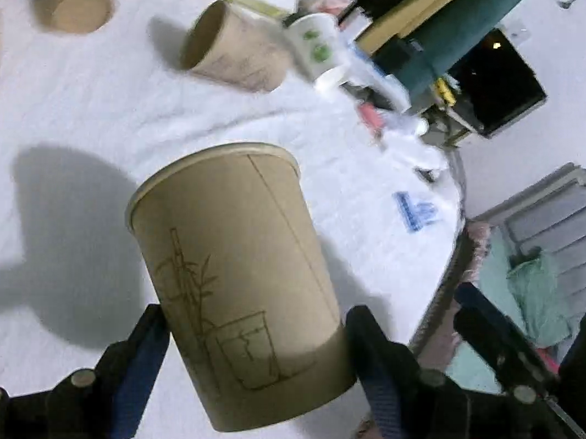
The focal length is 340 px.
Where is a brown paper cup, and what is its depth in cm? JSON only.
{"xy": [238, 283], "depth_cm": 9.3}
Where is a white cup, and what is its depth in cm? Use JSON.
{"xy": [315, 49], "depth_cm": 36.9}
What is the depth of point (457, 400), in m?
0.062
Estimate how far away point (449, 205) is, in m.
0.491
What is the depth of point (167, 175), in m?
0.104
